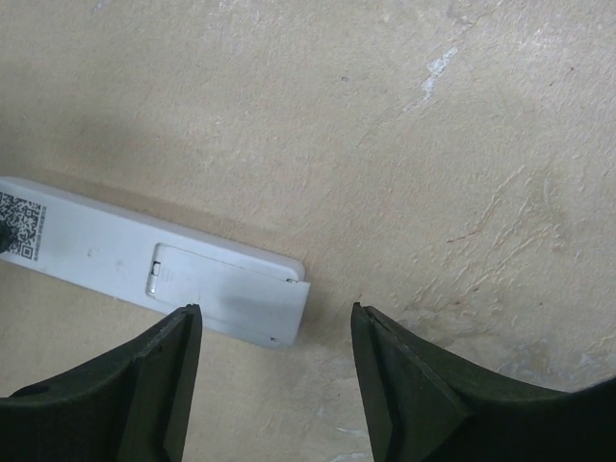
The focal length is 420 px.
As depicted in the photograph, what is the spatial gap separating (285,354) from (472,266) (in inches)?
3.51

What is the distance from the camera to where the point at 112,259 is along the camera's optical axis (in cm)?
17.1

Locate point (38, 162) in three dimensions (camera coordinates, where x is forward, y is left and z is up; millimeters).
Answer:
(194, 131, 33)

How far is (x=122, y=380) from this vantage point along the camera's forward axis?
80mm

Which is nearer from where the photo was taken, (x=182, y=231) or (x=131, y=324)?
(x=182, y=231)

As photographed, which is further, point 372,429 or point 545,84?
point 545,84

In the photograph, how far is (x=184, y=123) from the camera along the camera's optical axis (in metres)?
0.184

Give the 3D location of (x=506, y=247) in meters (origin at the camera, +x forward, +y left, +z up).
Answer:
(0.173, -0.080, -0.007)

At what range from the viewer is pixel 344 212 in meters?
0.179

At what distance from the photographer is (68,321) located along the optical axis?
0.657 ft

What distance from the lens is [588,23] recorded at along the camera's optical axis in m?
0.162

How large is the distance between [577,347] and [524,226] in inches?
2.13

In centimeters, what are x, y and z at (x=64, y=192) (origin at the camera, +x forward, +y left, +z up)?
(18.3, 11.1, 1.8)

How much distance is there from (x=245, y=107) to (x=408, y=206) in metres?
0.081

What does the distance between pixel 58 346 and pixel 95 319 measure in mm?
27

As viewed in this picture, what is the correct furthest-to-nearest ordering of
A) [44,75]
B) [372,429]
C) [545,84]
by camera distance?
[44,75] > [545,84] > [372,429]

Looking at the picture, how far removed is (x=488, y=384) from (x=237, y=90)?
149mm

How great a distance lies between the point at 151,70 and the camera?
18.3cm

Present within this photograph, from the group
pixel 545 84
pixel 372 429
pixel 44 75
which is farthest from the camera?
pixel 44 75

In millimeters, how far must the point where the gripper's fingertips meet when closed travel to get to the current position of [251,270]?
24

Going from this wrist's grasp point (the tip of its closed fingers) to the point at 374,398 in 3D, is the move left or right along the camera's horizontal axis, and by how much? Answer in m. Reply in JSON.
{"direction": "right", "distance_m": 0.031}

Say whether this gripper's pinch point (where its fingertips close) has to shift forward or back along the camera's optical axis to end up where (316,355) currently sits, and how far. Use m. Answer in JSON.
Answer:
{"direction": "forward", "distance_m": 0.040}

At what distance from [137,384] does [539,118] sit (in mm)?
168

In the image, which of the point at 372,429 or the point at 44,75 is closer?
the point at 372,429

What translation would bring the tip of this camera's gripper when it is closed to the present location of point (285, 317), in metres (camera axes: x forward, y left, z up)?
(0.017, -0.002, -0.006)

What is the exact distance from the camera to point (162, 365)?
0.101m

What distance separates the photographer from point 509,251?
0.173 m
